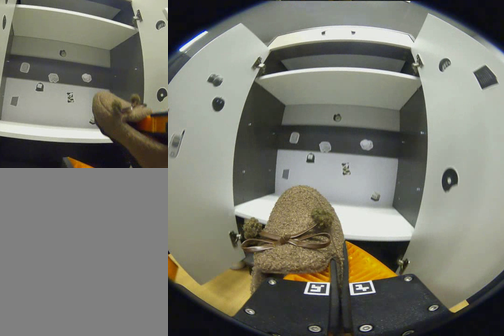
Question: Which is the closer of the two, point (28, 111) or point (141, 85)?
Answer: Point (141, 85)

Question: Which is the closer of the two, point (44, 21) or point (74, 154)?
Answer: Point (44, 21)

Question: Quick check: how far is point (128, 24) from point (44, 21)?
Answer: 15.5 inches

Question: Estimate the camera's range to point (128, 24).
Answer: 27.5 inches

Question: From the camera, how far is point (138, 70)?
Answer: 25.5 inches

Question: How far is point (29, 96) to point (74, 154)?
Answer: 16.1 inches

Question: How far away does point (29, 96) sit from the point where this was shot?
Answer: 27.9 inches

